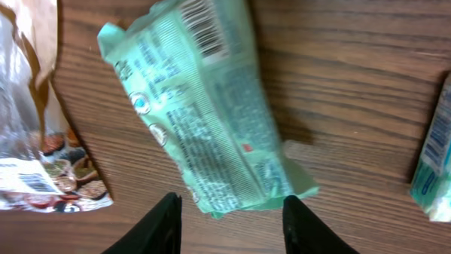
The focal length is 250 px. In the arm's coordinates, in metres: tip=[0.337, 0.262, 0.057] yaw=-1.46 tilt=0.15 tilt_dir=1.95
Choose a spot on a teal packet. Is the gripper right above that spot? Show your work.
Teal packet: at (183, 55)
Where the gripper would land: (247, 159)
Gap right in the picture ~ -0.031 m
Gap up in the picture ~ 0.050 m
Picture right, in the arm's axes = (cos(yaw), sin(yaw)) = (cos(-1.46), sin(-1.46)) = (0.111, -0.994)
Picture up, in the arm's axes = (-sin(yaw), cos(yaw)) = (0.994, 0.111)
Move = gap right * picture right + gap up * picture up = -0.031 * (0.111, -0.994) + 0.050 * (0.994, 0.111) = (0.046, 0.036) m
Target = tip + move = (0.337, 0.262) + (0.046, 0.036) = (0.383, 0.298) m
Length of the move = sqrt(0.046**2 + 0.036**2) = 0.058 m
Lined up (within 0.02 m)? 0.058 >= 0.02, so no
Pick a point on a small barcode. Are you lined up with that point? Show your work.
Small barcode: at (199, 19)
Where the gripper would land: (247, 159)
Gap right in the picture ~ -0.023 m
Gap up in the picture ~ 0.064 m
Picture right, in the arm's axes = (cos(yaw), sin(yaw)) = (cos(-1.46), sin(-1.46)) = (0.111, -0.994)
Picture up, in the arm's axes = (-sin(yaw), cos(yaw)) = (0.994, 0.111)
Move = gap right * picture right + gap up * picture up = -0.023 * (0.111, -0.994) + 0.064 * (0.994, 0.111) = (0.061, 0.030) m
Target = tip + move = (0.337, 0.262) + (0.061, 0.030) = (0.398, 0.292) m
Length of the move = sqrt(0.061**2 + 0.030**2) = 0.068 m
Lined up (within 0.02 m)? 0.068 >= 0.02, so no
